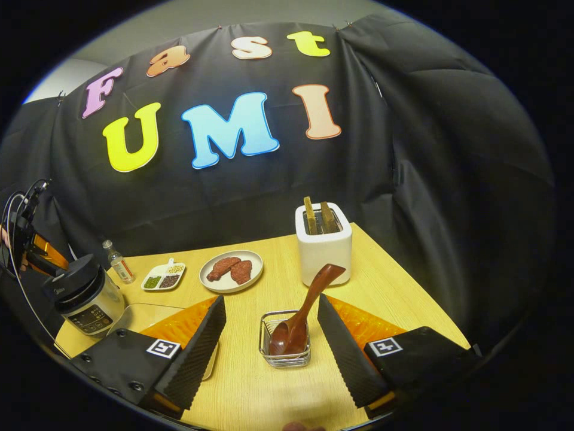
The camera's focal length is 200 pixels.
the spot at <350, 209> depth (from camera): 34.8 inches
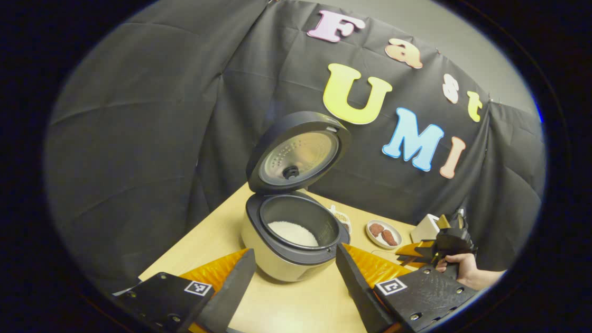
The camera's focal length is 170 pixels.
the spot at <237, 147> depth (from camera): 34.5 inches
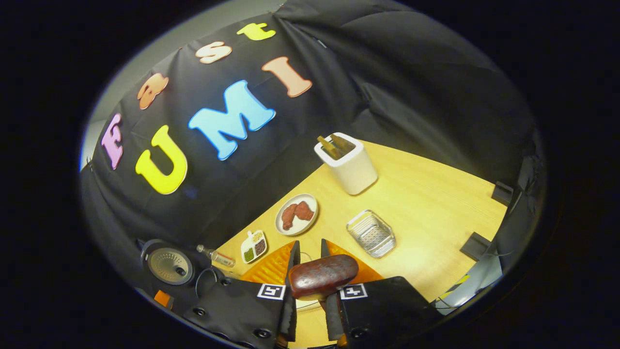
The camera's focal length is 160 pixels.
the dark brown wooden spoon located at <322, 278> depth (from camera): 2.5 inches
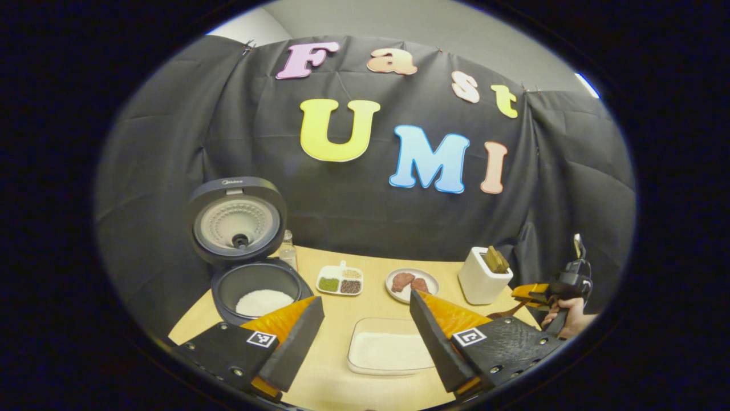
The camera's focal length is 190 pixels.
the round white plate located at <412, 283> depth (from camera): 25.4 inches
